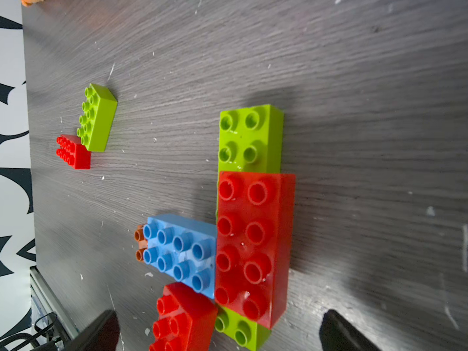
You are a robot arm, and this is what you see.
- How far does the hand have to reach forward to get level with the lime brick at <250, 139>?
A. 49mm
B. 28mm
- A.
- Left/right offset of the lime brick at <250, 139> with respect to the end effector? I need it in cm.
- right 1.3cm
